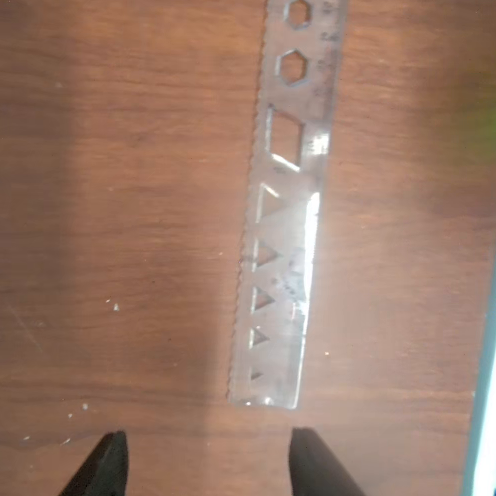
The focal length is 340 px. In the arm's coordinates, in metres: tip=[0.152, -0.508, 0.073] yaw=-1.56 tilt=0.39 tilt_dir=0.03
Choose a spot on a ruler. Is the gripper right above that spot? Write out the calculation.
Ruler: pixel (284, 202)
Spot straight below the gripper: (214, 354)
Error right in the picture ≈ 0.030 m
Error up in the picture ≈ 0.064 m
Picture right, in the arm's axes = (cos(yaw), sin(yaw)) = (cos(-1.56), sin(-1.56)) = (0.011, -1.000)
Picture up, in the arm's axes = (-sin(yaw), cos(yaw)) = (1.000, 0.011)
Move = error right × picture right + error up × picture up = 0.030 × (0.011, -1.000) + 0.064 × (1.000, 0.011) = (0.064, -0.029) m
Target = tip + move = (0.152, -0.508) + (0.064, -0.029) = (0.216, -0.537) m
Length of the move = √(0.064² + (-0.029)²) = 0.070 m
Lined up (within 0.02 m)? 0.070 ≥ 0.02, so no
